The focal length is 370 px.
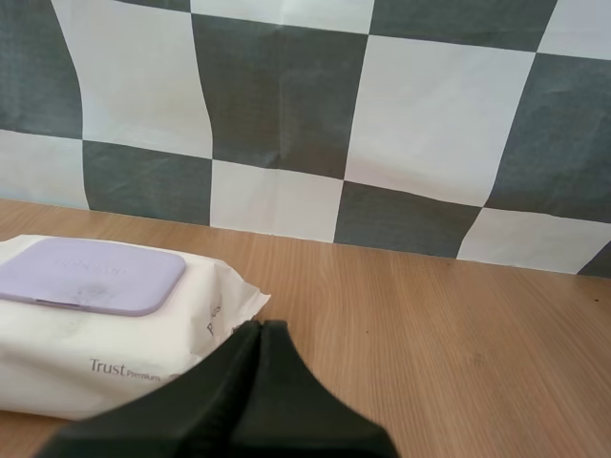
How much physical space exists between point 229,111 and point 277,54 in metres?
0.080

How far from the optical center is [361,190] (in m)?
0.427

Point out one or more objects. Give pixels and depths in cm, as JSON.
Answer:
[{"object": "pack", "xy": [57, 348], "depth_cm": 20.2}]

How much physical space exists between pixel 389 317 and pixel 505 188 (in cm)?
19.2

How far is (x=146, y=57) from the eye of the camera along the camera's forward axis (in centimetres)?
36.4

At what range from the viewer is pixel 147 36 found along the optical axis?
0.349 meters

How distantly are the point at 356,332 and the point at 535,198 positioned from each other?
0.251 metres

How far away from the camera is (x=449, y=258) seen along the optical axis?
1.533 feet

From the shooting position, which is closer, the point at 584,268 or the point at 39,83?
the point at 39,83

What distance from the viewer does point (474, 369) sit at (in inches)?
12.21

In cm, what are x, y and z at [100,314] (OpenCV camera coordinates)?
(-12.1, 4.8, 21.5)

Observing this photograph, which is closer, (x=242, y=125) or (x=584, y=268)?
(x=242, y=125)

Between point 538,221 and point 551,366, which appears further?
point 538,221

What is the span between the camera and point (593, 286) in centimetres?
44.6

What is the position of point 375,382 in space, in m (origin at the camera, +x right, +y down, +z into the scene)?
(0.053, 0.116, 0.286)

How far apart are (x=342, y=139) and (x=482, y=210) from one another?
0.179 meters

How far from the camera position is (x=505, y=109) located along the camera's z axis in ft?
1.182

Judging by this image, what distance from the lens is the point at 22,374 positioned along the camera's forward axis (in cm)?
20.5
